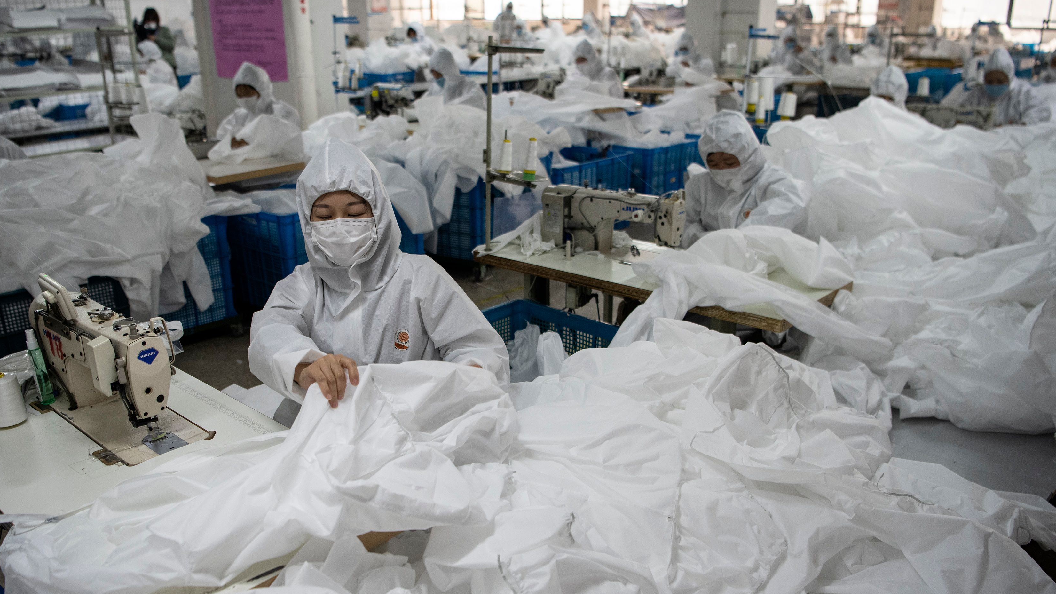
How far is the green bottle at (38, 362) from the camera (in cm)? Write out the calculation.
Edge pixels: (30, 328), (49, 405)
Actual size ≈ 20.2 cm
Size in pixels = √((49 - 30)² + (405 - 328)²) = 79 px
Focal length ≈ 820 px
Depth = focal length × actual size / size in pixels = 820 × 20.2 / 79 = 209.7 cm
